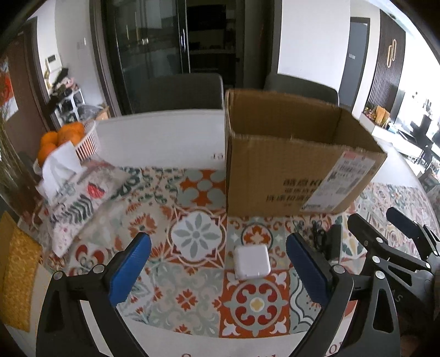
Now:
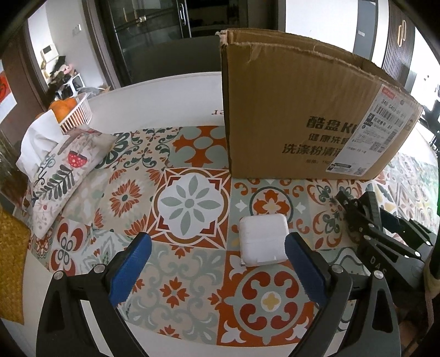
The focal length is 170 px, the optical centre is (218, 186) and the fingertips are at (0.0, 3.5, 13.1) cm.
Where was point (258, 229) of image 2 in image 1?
[246, 254]
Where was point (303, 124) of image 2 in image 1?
[280, 184]
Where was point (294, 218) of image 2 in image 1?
[273, 246]
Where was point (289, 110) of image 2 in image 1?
[271, 176]
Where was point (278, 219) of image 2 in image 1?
[261, 248]
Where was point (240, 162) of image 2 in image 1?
[235, 206]
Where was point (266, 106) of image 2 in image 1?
[254, 175]
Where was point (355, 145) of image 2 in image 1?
[323, 192]
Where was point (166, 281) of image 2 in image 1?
[180, 291]
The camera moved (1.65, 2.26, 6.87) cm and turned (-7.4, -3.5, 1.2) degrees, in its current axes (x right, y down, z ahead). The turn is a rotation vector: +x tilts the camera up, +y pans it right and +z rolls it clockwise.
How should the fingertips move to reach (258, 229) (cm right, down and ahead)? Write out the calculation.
In image 1: (246, 254)
Lens distortion: small
With the camera's turn undone = (246, 254) rotated by (7.4, 3.5, -1.2) degrees = (257, 230)
Shift in x = 257 - 258 = -1 px, too small to triangulate
Depth by eye ≈ 14.1 cm
Right of the camera ≈ 3.5 cm
Down from the camera ≈ 3.7 cm
Offset = (right, down, depth) - fingertips = (3.5, 3.7, 14.1) - (0.0, 3.5, 13.1) = (3.5, 0.2, 1.0) cm
Between the fingers? maybe
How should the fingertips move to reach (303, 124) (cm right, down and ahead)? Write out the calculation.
In image 1: (280, 184)
Lens distortion: too large to triangulate
Depth by eye ≈ 12.7 cm
Right of the camera ≈ 7.4 cm
Down from the camera ≈ -5.4 cm
Offset = (right, down, depth) - fingertips = (7.4, -5.4, 12.7) - (0.0, 3.5, 13.1) = (7.4, -8.9, -0.4) cm
Between the fingers? no
